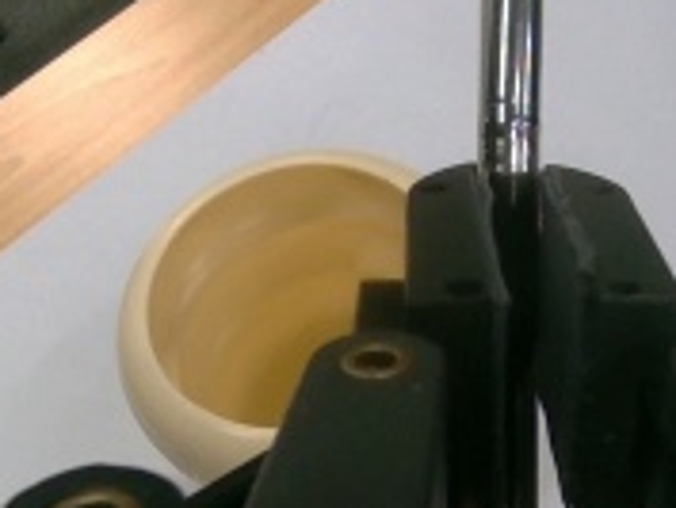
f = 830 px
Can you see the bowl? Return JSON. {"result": true}
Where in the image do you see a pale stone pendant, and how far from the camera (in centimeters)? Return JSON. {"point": null, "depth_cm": null}
